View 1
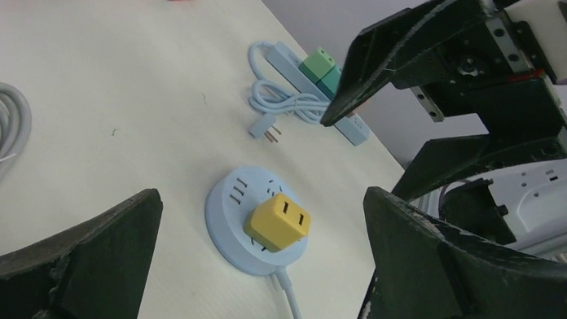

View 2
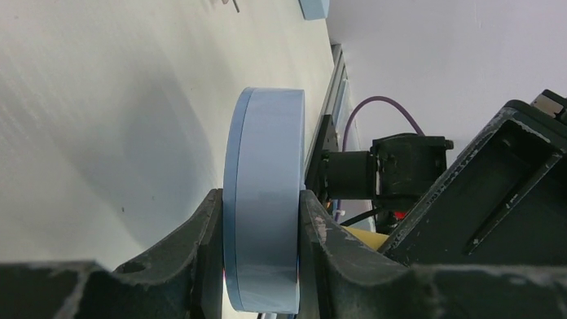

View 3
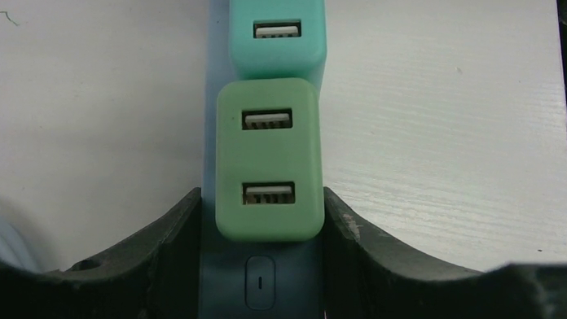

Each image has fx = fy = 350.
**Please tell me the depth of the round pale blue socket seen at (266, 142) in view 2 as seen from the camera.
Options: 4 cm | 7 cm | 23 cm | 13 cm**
13 cm

